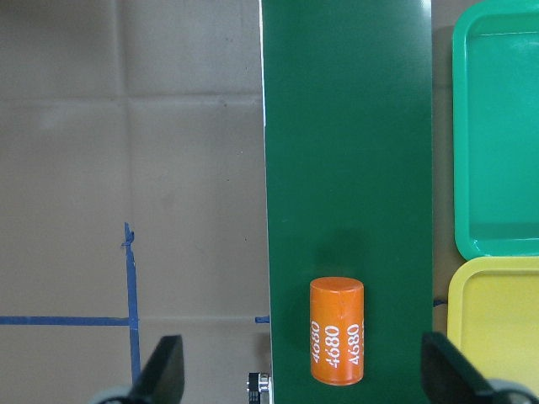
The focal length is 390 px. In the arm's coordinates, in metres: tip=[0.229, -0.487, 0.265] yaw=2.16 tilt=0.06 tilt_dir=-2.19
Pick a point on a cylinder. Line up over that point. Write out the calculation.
Cylinder: at (338, 334)
Spot straight below the gripper: (290, 258)
Error right in the image ≈ 0.038 m
Error up in the image ≈ -0.055 m
Image right, in the arm's axes = (cos(yaw), sin(yaw)) = (cos(2.16), sin(2.16)) = (-0.556, 0.831)
Image up, in the arm's axes = (-sin(yaw), cos(yaw)) = (-0.831, -0.556)
Move = error right × image right + error up × image up = 0.038 × (-0.556, 0.831) + (-0.055) × (-0.831, -0.556) = (0.025, 0.062) m
New position = tip + move = (0.229, -0.487) + (0.025, 0.062) = (0.254, -0.425) m
Length of the move = √(0.025² + 0.062²) = 0.067 m
Already lined up (within 0.02 m)? 0.067 ≥ 0.02, so no
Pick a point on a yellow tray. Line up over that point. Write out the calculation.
Yellow tray: at (493, 316)
Spot straight below the gripper: (290, 258)
Error right in the image ≈ 0.222 m
Error up in the image ≈ -0.078 m
Image right, in the arm's axes = (cos(yaw), sin(yaw)) = (cos(2.16), sin(2.16)) = (-0.556, 0.831)
Image up, in the arm's axes = (-sin(yaw), cos(yaw)) = (-0.831, -0.556)
Move = error right × image right + error up × image up = 0.222 × (-0.556, 0.831) + (-0.078) × (-0.831, -0.556) = (-0.059, 0.228) m
New position = tip + move = (0.229, -0.487) + (-0.059, 0.228) = (0.170, -0.259) m
Length of the move = √((-0.059)² + 0.228²) = 0.236 m
Already lined up (within 0.02 m)? 0.236 ≥ 0.02, so no
